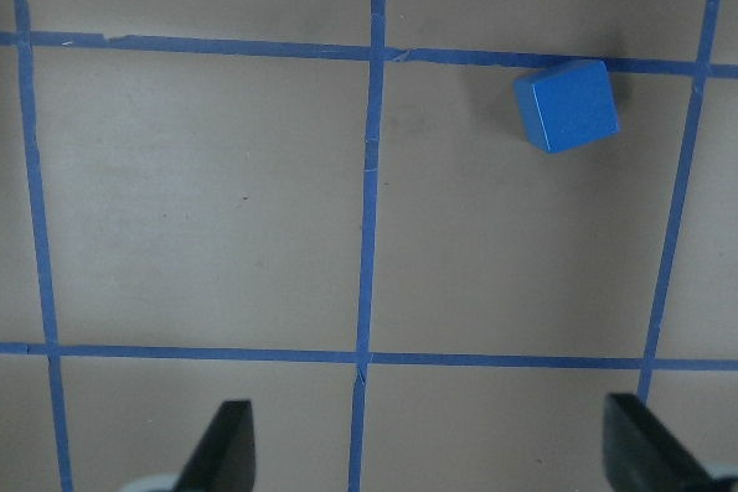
Q1. Check whether the blue block near (566, 102) lies right of the TCP. Return JSON.
A1. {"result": true}

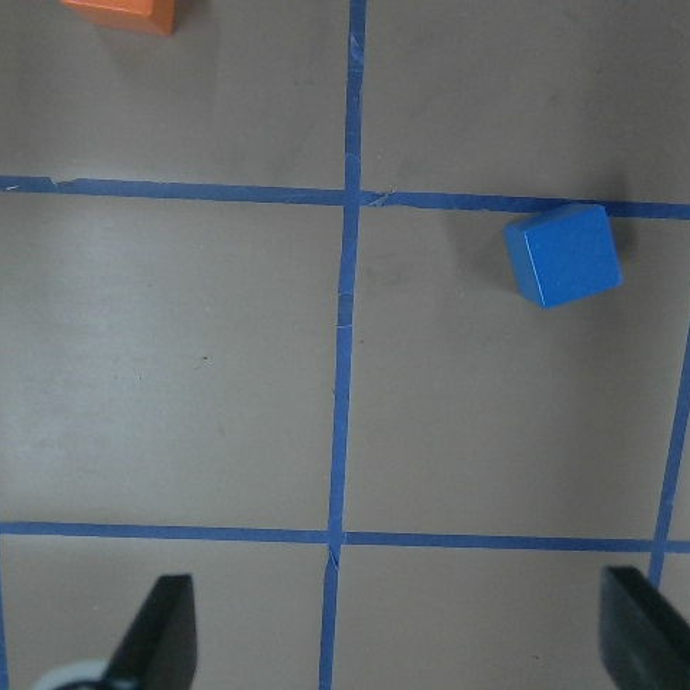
Q2. Check whether the blue block near (562, 247) lies right of the TCP. Return JSON.
A2. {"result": true}

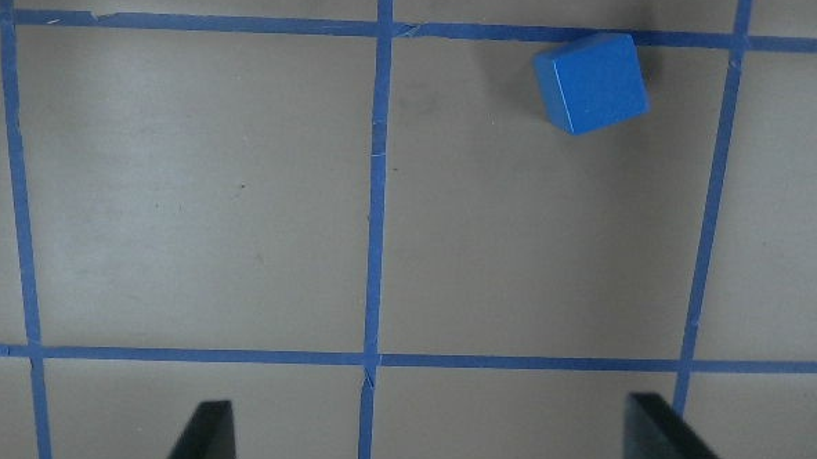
Q3. Check whether the blue block near (590, 83) lies right of the TCP. Return JSON.
A3. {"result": true}

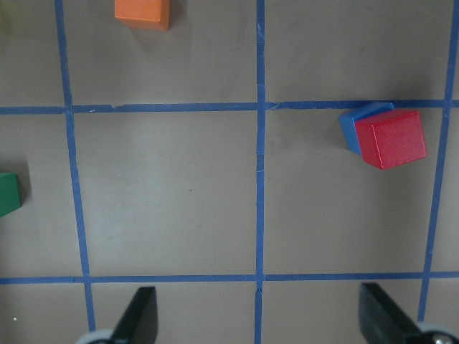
Q4. Check whether the red block near (391, 135) lies right of the TCP. Return JSON.
A4. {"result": true}

